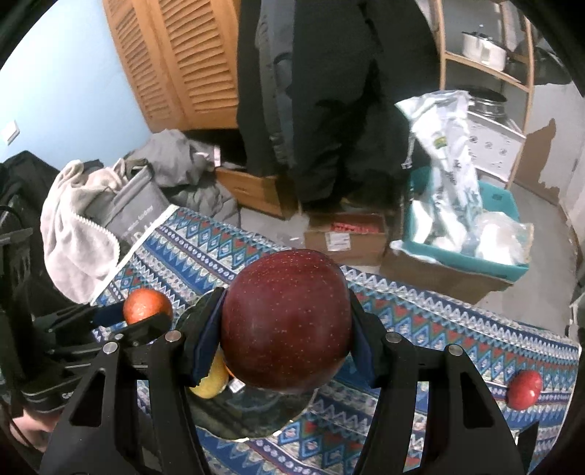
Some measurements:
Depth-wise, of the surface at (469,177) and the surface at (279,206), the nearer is the surface at (469,177).
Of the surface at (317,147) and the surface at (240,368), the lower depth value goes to the surface at (240,368).
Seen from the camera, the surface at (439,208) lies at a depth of 41.3 centimeters.
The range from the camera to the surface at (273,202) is 89.5 centimeters.
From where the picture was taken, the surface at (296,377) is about 8.1 centimeters away.
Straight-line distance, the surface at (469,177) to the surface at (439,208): 14.9 centimeters.
